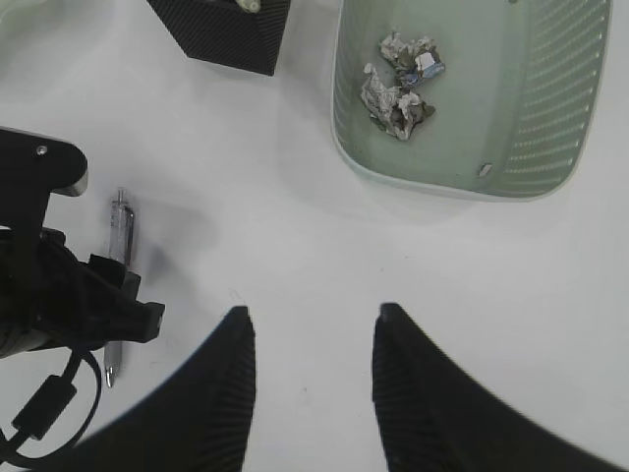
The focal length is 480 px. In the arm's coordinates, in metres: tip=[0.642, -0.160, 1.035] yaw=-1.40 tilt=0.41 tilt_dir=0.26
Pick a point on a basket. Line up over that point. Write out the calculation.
Basket: at (514, 97)
Going straight down, the gripper lands at: (319, 244)
Offset right in the image: about 0.150 m
Offset up in the image: about 0.111 m
Image right, in the arm's axes = (cos(yaw), sin(yaw)) = (cos(-1.40), sin(-1.40)) = (0.170, -0.985)
Image up, in the arm's axes = (-sin(yaw), cos(yaw)) = (0.985, 0.170)
Move = offset right * image right + offset up * image up = 0.150 * (0.170, -0.985) + 0.111 * (0.985, 0.170) = (0.135, -0.129) m
Goal = tip + move = (0.642, -0.160) + (0.135, -0.129) = (0.777, -0.289) m
Distance to move = sqrt(0.135^2 + (-0.129)^2) = 0.187 m
Lined up before moving (within 0.02 m)? 0.187 >= 0.02, so no
